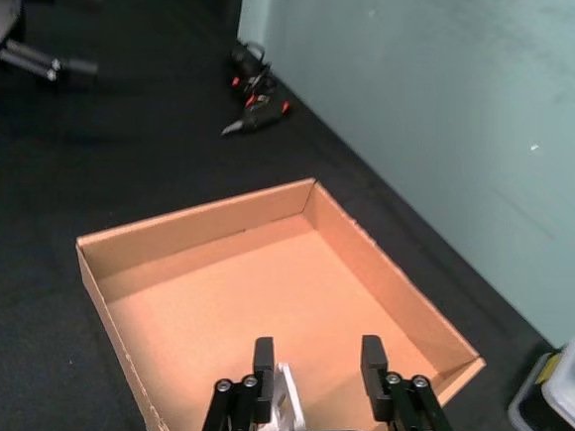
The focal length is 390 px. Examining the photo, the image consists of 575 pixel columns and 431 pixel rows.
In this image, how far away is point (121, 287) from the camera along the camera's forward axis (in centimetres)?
26.9

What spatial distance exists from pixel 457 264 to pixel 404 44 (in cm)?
48.0

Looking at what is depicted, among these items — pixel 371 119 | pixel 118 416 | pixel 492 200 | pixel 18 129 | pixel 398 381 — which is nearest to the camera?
pixel 398 381

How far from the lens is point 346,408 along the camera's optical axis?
255mm

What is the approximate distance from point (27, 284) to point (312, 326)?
197 mm

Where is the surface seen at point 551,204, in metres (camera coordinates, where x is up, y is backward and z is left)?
(0.016, -0.565, -0.386)

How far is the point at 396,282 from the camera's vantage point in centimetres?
30.9

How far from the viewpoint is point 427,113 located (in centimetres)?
69.9

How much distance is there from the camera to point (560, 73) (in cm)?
52.3

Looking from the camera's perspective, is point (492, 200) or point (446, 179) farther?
point (446, 179)

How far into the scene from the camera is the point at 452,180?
0.689 meters

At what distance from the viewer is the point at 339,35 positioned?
0.830m

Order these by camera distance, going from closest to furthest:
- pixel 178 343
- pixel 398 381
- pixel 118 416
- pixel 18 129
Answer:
pixel 398 381
pixel 118 416
pixel 178 343
pixel 18 129

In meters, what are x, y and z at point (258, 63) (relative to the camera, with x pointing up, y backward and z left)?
(0.192, -0.495, 0.037)

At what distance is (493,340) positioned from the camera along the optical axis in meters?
0.336

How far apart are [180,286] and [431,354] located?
197mm

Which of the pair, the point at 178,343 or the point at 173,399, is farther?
the point at 178,343

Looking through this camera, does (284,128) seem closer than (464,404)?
No

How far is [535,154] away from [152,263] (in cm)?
55.6

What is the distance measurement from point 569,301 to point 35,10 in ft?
2.796

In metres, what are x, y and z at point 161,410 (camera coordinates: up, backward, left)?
(-0.113, -0.222, 0.073)

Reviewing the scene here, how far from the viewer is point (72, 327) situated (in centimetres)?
24.2

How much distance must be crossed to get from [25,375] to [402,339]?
256 millimetres
